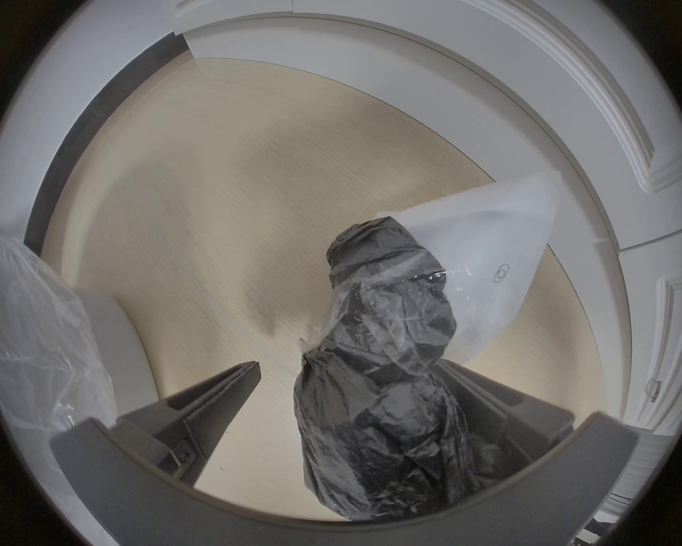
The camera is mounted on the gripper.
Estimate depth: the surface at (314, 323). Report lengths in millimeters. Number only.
123
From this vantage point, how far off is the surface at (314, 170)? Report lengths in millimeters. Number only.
141
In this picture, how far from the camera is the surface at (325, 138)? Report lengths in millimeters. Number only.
147
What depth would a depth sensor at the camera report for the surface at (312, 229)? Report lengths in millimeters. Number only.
133
